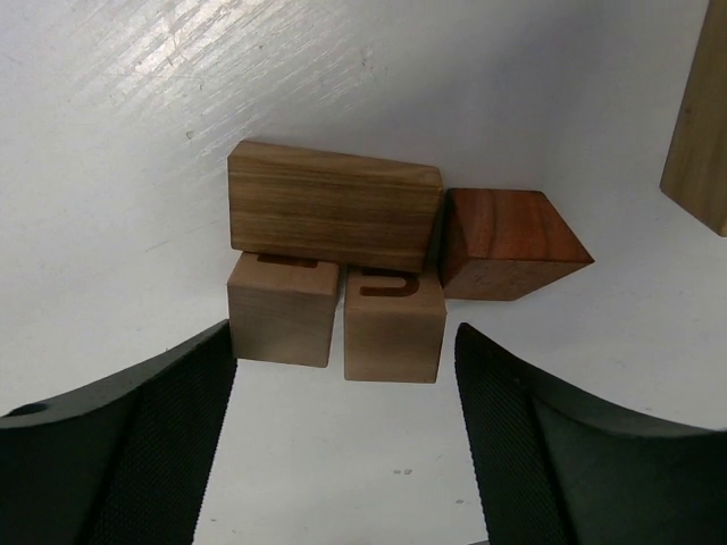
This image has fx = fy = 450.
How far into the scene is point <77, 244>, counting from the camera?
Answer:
0.152 m.
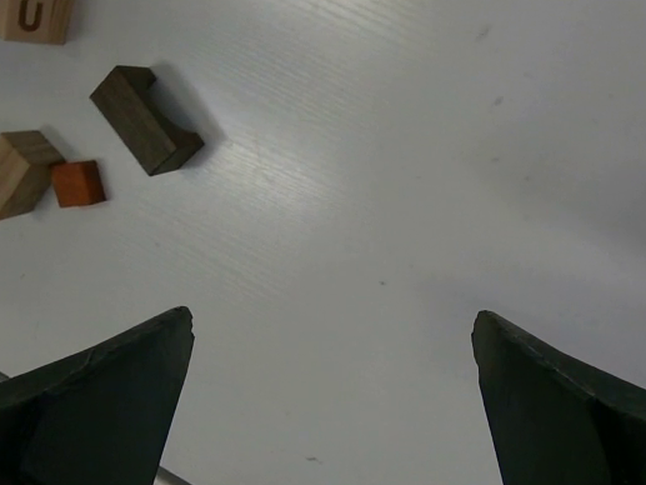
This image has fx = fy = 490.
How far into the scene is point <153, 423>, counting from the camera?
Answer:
0.122 m.
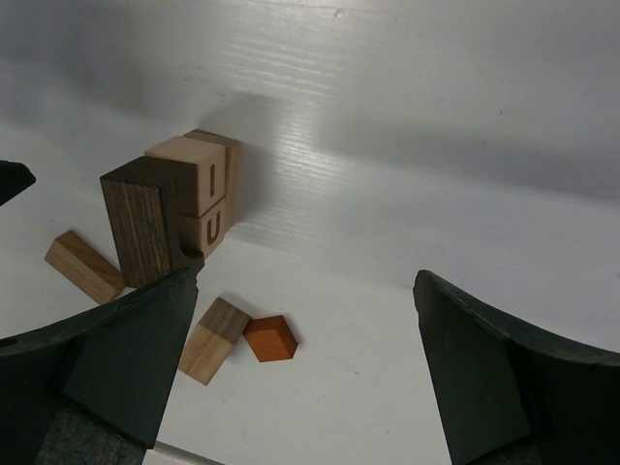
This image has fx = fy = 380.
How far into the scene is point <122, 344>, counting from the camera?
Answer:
0.096 m.
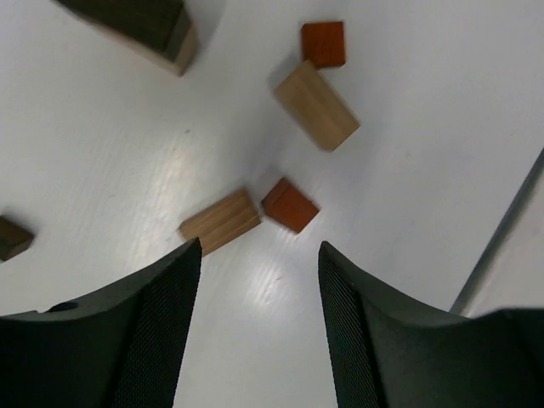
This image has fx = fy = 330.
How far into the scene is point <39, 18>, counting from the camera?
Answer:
0.227 m.
